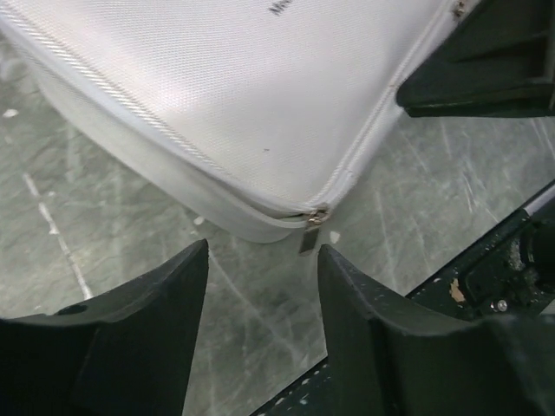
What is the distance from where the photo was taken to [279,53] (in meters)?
0.185

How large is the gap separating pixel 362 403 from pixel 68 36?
184mm

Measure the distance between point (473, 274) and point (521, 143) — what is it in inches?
6.63

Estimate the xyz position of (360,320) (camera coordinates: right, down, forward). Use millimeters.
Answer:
(19, 25, 77)

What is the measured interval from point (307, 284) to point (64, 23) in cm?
21.3

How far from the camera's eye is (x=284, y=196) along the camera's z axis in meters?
0.175

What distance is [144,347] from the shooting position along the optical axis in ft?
0.259

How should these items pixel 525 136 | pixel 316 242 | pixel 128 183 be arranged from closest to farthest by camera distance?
pixel 128 183, pixel 316 242, pixel 525 136

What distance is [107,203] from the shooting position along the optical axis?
22.9 cm

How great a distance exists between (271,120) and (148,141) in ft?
0.211

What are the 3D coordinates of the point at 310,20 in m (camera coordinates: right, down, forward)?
(0.020, -0.111, 0.197)

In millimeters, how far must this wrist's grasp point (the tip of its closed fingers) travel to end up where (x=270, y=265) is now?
106

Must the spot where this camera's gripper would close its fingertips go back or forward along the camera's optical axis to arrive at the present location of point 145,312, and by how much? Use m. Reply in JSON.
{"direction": "back", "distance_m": 0.070}

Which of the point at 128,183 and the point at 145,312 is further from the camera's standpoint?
the point at 128,183

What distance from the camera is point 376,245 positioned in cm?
28.1

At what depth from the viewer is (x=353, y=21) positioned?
0.207 metres

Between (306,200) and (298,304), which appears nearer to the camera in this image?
(306,200)

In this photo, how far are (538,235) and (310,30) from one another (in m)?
0.281

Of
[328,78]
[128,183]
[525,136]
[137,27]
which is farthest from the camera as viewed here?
[525,136]

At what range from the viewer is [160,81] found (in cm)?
16.1

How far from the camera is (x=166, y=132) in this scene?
157 mm

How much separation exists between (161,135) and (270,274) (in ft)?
0.439

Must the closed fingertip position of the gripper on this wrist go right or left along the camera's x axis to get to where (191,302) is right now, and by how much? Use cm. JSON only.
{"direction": "left", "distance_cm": 2.5}

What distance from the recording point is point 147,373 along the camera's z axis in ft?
0.269

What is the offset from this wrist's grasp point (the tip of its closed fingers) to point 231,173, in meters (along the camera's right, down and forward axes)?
(-0.016, -0.036, 0.017)

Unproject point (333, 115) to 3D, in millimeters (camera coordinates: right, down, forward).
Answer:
(32, -54, 192)

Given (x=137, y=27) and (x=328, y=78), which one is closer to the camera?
(x=137, y=27)
